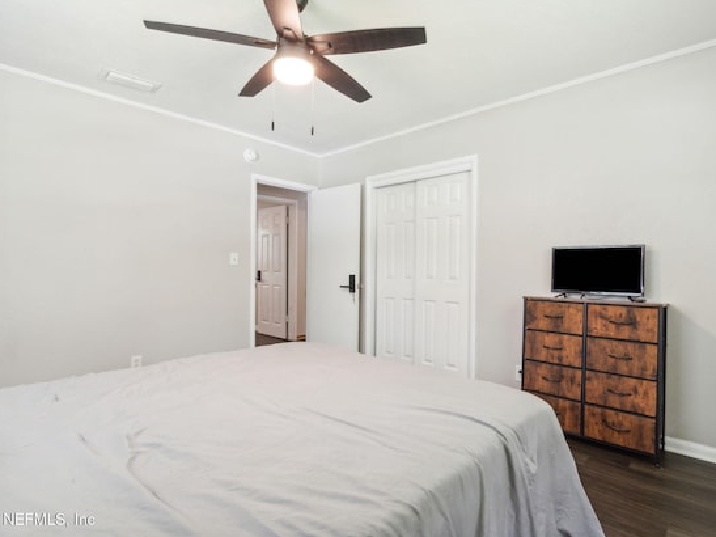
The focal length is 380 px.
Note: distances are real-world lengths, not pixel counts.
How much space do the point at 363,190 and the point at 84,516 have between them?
144 inches

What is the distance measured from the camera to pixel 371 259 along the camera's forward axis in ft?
13.3

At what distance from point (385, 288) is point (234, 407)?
271cm

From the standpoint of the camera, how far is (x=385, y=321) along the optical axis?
13.1 feet

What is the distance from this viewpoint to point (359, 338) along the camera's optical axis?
413cm

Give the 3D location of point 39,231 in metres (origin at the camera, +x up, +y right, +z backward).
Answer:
(0.26, -2.24, -2.75)

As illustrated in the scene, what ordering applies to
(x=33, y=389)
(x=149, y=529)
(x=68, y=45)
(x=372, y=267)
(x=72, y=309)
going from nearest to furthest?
(x=149, y=529) < (x=33, y=389) < (x=68, y=45) < (x=72, y=309) < (x=372, y=267)

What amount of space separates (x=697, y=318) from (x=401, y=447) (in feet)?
7.44

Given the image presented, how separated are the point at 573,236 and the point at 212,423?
8.54ft

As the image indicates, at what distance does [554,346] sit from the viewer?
2.50 m

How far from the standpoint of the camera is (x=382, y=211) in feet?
13.2

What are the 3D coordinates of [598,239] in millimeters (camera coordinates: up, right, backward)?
(206, 1676, -2595)

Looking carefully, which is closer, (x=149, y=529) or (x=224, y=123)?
(x=149, y=529)

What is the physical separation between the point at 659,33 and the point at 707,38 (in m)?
0.33

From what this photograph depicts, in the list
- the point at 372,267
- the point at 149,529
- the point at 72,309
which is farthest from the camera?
the point at 372,267

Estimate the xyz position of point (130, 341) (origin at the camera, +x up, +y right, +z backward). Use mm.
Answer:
(-585, -1837, -3139)

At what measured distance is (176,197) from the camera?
3.41 m

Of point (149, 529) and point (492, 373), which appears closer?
point (149, 529)

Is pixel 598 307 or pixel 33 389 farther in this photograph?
pixel 598 307

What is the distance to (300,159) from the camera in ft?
14.4

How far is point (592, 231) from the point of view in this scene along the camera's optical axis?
2625 millimetres

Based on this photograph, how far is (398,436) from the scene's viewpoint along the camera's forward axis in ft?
3.72

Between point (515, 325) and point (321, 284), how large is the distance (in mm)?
2204
